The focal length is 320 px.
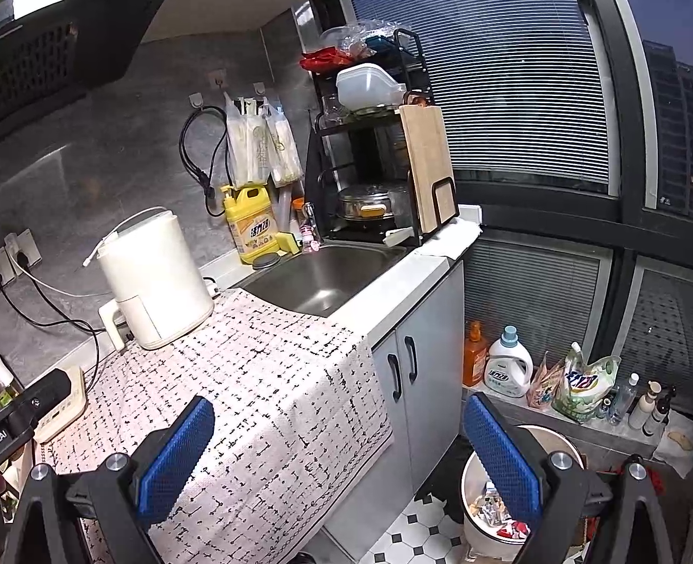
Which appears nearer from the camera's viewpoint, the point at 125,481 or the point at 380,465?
the point at 125,481

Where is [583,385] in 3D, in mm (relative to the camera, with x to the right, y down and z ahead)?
(711, 290, 704)

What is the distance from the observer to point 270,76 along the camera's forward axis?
2.950 feet

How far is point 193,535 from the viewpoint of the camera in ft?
0.929

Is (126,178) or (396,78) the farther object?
(396,78)

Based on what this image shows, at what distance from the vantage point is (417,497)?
1.011 meters

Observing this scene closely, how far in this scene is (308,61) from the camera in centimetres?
69.7

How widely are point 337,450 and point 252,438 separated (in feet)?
0.625

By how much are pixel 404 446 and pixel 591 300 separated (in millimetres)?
685

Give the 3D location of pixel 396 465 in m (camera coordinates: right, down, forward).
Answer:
(0.142, 0.501, 0.754)

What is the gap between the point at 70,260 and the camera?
1.855 feet

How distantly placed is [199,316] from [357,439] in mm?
423

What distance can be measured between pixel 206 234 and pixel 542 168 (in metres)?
0.972

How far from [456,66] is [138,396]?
1107 mm

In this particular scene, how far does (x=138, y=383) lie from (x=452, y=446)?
3.881ft

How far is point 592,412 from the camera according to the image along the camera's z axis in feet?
2.314

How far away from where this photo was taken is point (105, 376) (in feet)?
1.781

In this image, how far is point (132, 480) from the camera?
56 millimetres

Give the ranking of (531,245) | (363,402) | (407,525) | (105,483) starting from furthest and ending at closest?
(407,525) > (531,245) > (363,402) > (105,483)

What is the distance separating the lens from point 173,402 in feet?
1.438

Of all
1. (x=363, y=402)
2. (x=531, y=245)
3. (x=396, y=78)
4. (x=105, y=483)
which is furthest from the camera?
(x=531, y=245)

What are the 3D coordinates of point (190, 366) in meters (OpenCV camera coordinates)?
(-0.293, 0.155, 0.525)

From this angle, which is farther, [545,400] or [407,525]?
[407,525]
